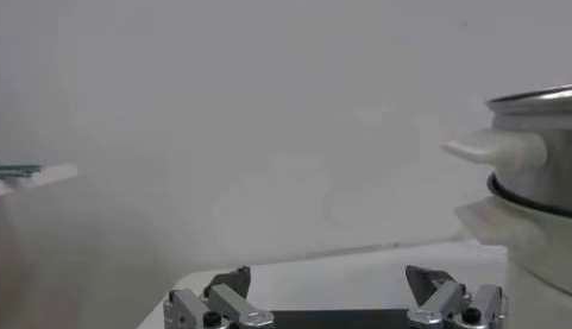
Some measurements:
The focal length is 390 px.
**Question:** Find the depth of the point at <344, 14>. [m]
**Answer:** 0.574 m

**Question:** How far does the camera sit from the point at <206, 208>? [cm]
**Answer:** 64.4 cm

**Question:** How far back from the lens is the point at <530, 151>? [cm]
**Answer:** 24.9 cm

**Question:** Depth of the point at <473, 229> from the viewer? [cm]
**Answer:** 29.2 cm

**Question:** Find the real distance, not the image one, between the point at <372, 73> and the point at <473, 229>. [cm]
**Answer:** 34.5 cm

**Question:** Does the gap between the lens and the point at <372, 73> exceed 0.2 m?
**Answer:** yes

